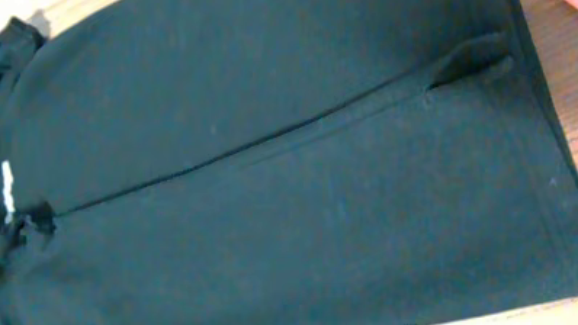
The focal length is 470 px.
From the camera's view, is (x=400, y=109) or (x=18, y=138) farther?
(x=18, y=138)

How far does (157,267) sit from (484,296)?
22.2 centimetres

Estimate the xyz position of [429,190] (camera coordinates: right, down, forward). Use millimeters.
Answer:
(80, 17, 277)

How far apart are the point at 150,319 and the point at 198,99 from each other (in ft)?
0.558

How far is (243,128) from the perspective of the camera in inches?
13.16

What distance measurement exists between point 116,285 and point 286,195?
161 millimetres

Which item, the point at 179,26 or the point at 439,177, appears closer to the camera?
the point at 439,177

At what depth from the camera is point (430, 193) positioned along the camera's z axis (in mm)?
276

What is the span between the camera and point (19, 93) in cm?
42.8

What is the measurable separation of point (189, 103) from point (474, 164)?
0.203 m

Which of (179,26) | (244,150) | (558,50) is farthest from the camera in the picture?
(179,26)

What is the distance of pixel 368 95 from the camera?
301 millimetres

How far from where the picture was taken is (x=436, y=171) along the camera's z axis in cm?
27.7

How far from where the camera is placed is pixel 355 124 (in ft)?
0.987

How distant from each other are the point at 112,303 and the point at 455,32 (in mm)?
308

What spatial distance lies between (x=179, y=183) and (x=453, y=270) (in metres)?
0.197

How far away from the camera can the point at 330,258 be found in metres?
0.293

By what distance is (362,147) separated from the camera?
297 millimetres

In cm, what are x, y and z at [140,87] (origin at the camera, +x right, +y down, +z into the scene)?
(-12.1, -6.1, 37.9)

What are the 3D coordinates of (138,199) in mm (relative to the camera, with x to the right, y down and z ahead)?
(-118, 29, 361)

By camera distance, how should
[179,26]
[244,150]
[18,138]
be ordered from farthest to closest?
1. [18,138]
2. [179,26]
3. [244,150]

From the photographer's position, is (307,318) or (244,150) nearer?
(307,318)

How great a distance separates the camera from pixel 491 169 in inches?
10.45
